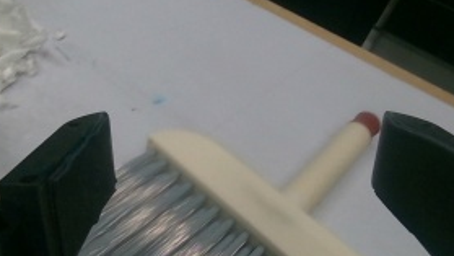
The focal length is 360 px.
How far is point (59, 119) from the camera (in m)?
0.219
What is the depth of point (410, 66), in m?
1.540
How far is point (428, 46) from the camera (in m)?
1.464
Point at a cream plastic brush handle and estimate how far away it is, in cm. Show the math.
Position in the image: (306, 191)
Edges: (322, 148), (346, 170)
Apparent size = sqrt((346 - 322)**2 + (170 - 148)**2) = 33 px
Physical size ~ 2.2 cm
Distance = focal length * physical size / apparent size = 360 * 2.2 / 33 = 24.0 cm
